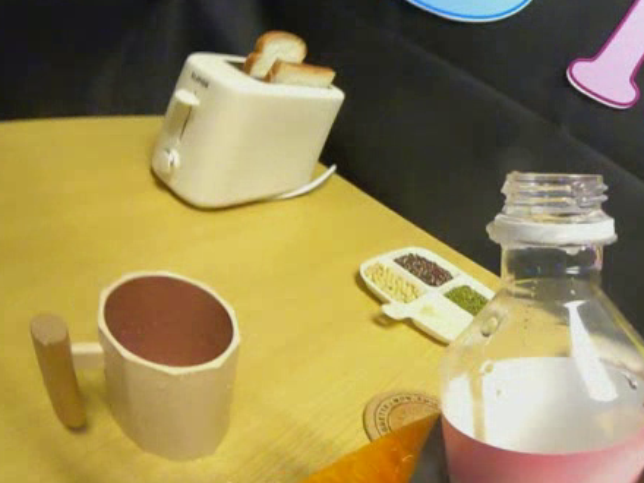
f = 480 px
Can you tell how much farther the camera is from the round coaster located at (394, 410) than from the bottle located at (551, 410)?
=> Roughly 22.5 cm
Which is closest to the camera between point (529, 47) and point (189, 138)?
=> Point (189, 138)
Can you tell if point (589, 256) is closer to the camera than point (637, 278)? Return a boolean.
=> True
What is the depth value of the white toaster located at (245, 133)?
=> Roughly 52.0 cm
